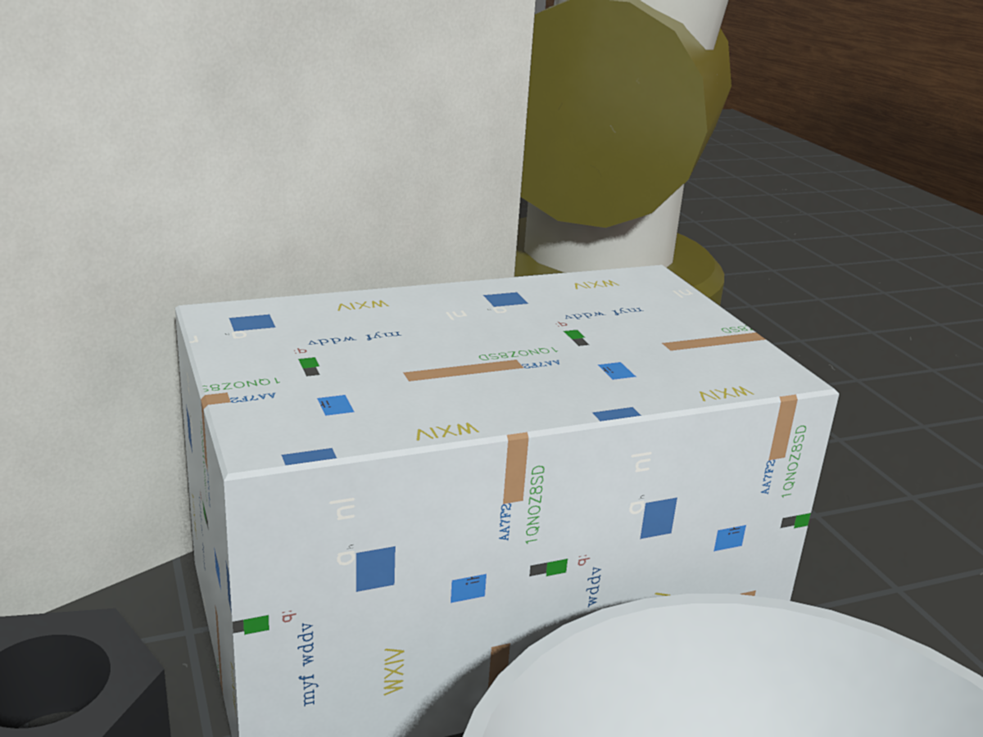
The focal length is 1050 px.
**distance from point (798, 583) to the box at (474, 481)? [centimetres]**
About 12.1 cm, straight-line.

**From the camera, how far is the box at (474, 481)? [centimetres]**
19.0 cm.

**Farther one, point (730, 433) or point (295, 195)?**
Point (295, 195), by depth.

